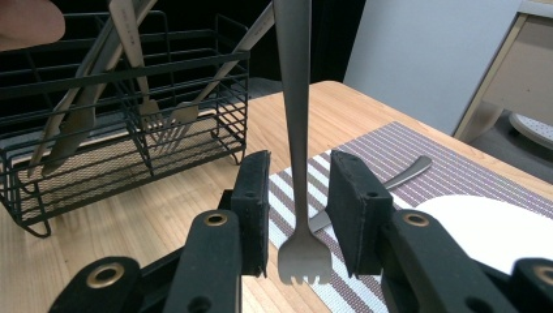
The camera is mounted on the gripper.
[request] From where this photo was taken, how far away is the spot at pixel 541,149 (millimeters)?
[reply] 1548 millimeters
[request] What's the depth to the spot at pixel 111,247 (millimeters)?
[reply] 232 millimeters
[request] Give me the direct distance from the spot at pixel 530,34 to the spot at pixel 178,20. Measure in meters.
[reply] 1.29 meters
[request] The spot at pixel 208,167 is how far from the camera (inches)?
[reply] 13 inches
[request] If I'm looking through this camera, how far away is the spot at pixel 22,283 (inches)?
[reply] 8 inches
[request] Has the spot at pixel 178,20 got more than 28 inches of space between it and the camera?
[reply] yes
